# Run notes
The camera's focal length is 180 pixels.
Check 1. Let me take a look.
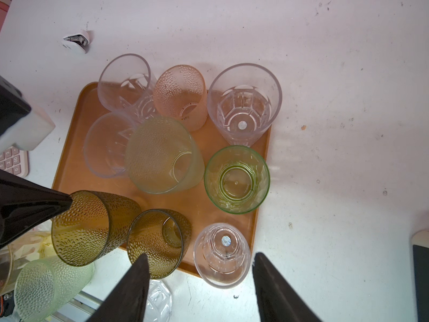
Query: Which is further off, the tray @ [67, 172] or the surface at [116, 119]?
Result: tray @ [67, 172]
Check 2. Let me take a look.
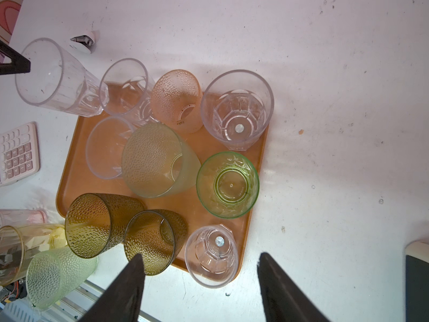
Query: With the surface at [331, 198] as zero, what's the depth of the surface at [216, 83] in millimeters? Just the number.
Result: -42
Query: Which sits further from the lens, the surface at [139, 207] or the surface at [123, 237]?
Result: surface at [139, 207]
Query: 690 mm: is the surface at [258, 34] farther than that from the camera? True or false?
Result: False
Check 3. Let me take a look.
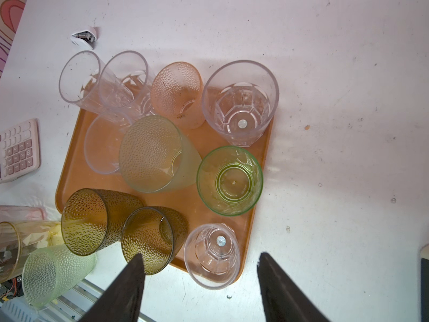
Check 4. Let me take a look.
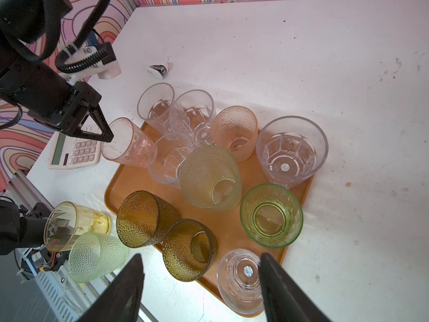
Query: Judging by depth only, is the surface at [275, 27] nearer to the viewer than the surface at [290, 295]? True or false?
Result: False
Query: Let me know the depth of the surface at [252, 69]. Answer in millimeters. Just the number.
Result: 417
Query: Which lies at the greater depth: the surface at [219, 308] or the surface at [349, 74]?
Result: surface at [349, 74]
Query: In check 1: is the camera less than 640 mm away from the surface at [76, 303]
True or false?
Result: True
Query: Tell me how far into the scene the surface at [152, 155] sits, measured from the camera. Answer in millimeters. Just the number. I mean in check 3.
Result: 235
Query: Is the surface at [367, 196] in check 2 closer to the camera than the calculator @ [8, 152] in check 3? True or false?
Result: True
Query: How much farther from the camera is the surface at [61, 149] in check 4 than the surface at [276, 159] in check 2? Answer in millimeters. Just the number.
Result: 186
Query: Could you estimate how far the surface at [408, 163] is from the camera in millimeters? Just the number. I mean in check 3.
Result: 242
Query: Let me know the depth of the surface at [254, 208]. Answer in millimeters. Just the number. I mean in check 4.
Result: 307
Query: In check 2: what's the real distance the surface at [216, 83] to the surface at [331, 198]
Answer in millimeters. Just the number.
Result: 212
